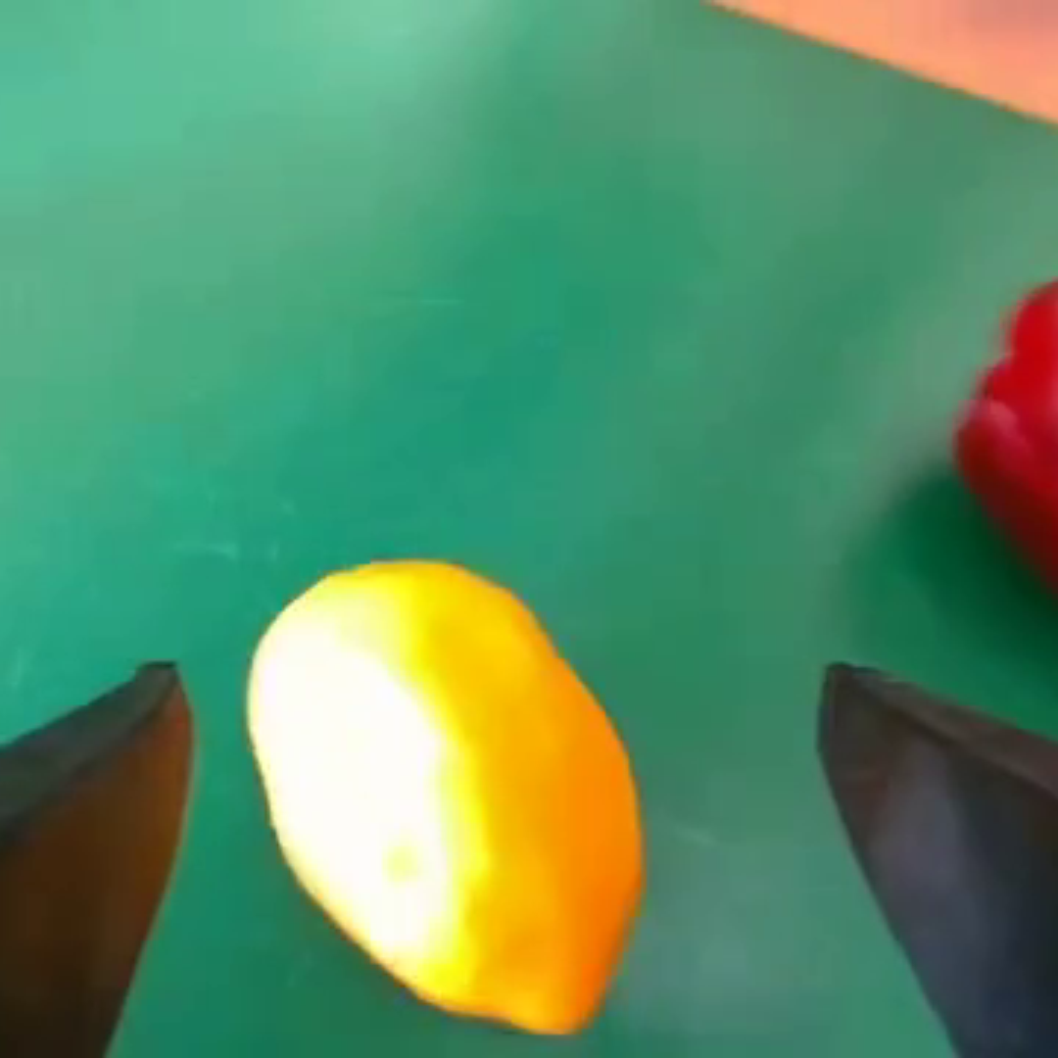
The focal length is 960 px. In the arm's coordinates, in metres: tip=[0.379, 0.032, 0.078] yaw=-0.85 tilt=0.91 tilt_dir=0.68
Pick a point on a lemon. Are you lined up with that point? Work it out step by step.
Lemon: at (448, 777)
Spot straight below the gripper: (497, 755)
Gap right in the image ~ -0.007 m
Gap up in the image ~ -0.002 m
Image right, in the arm's axes = (cos(yaw), sin(yaw)) = (cos(-0.85), sin(-0.85)) = (0.660, -0.751)
Image up, in the arm's axes = (-sin(yaw), cos(yaw)) = (0.751, 0.660)
Move = gap right * image right + gap up * image up = -0.007 * (0.660, -0.751) + (-0.002) * (0.751, 0.660) = (-0.006, 0.004) m
Target = tip + move = (0.379, 0.032) + (-0.006, 0.004) = (0.373, 0.036) m
Distance to move = sqrt((-0.006)**2 + 0.004**2) = 0.007 m
Lined up (within 0.02 m)? 0.007 < 0.02, so yes
